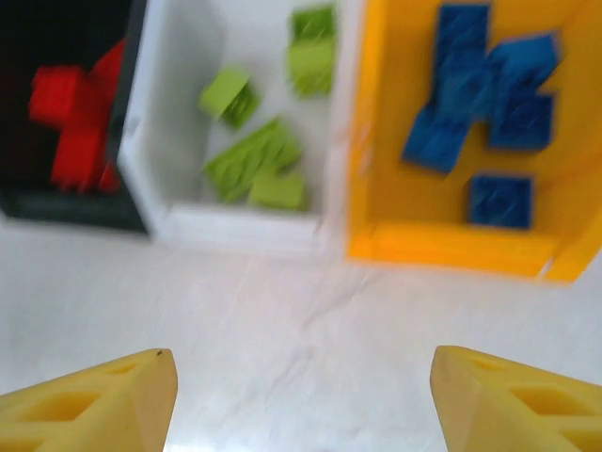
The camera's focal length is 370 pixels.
Imagine someone sliding the black bin located at (x=76, y=210) over to the orange bin located at (x=442, y=247). Right or left, in the image?
(a) left
(b) right
(b)
State whether the white bin located at (x=236, y=229) lies to the right or left of the black bin located at (x=76, y=210) as seen in the image.
(a) left
(b) right
(b)
